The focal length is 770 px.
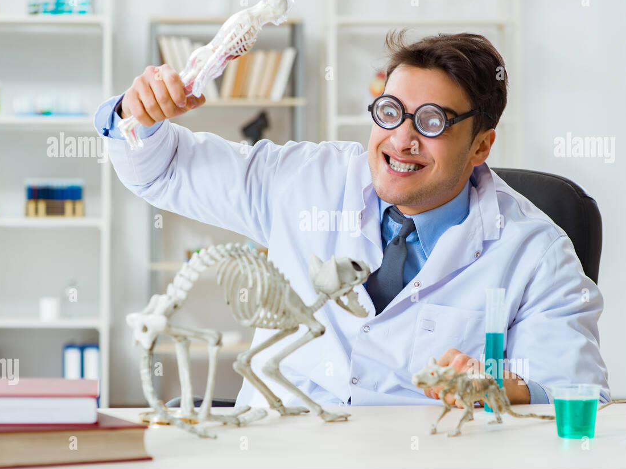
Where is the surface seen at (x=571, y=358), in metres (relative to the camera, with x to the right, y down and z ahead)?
(0.46, 0.22, 1.36)

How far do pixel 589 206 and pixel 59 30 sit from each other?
298 centimetres

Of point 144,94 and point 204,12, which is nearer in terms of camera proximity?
point 144,94

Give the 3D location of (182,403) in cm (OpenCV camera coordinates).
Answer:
(-17, 22, 99)

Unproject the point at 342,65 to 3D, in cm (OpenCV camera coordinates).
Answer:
(15, -87, 396)

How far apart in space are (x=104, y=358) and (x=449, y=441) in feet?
9.36

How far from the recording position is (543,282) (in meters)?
1.51

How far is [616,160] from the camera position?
3963mm

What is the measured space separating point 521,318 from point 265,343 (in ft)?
2.26

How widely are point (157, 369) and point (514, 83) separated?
222cm

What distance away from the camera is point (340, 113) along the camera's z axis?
13.0 ft

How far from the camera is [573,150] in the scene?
402 cm

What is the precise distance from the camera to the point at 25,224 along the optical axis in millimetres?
3565

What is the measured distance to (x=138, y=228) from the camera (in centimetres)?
393

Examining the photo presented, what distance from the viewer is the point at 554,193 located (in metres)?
1.73

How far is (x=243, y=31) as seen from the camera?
1.14 m

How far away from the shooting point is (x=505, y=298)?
1.54 meters

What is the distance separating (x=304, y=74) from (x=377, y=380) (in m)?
2.45

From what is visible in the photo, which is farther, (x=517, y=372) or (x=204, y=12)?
(x=204, y=12)

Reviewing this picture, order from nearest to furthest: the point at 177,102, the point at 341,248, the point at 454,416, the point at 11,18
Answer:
the point at 454,416 < the point at 177,102 < the point at 341,248 < the point at 11,18

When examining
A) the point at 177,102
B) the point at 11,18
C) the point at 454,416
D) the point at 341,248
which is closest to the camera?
the point at 454,416

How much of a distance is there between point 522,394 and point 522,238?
16.6 inches
